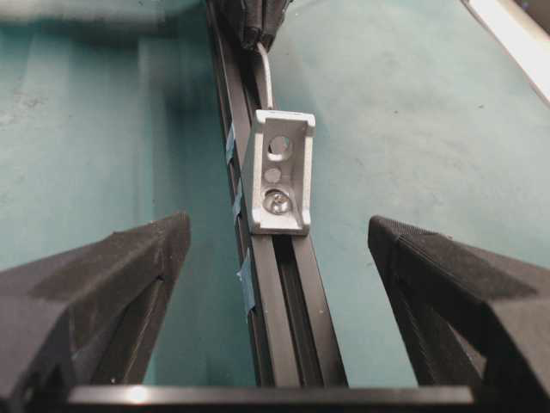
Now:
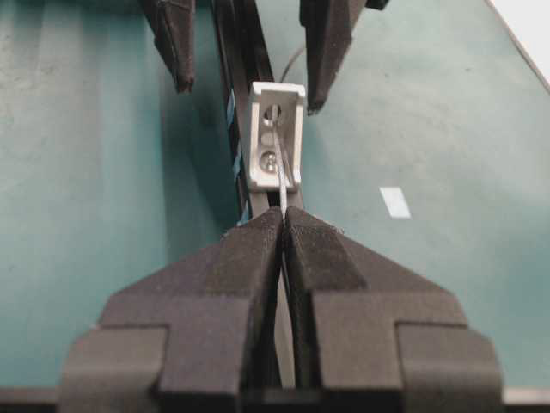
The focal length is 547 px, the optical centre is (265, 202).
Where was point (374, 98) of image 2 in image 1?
[384, 135]
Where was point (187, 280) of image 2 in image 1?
on the gripper
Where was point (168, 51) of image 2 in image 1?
moved
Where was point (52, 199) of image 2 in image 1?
[27, 243]
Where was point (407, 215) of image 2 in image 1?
hidden
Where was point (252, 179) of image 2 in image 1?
[254, 220]
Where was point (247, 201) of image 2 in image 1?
[248, 246]
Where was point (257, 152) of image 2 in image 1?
[260, 190]
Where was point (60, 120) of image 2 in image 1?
[41, 157]
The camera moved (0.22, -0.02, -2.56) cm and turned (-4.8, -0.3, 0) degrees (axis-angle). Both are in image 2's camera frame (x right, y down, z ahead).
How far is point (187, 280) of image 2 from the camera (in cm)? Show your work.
Match in image 1: it moves with the camera, so can't triangulate
Depth by eye ≈ 10.0 cm
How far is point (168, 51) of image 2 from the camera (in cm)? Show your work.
Match in image 1: it moved, so can't triangulate
Depth by eye ≈ 19.2 cm
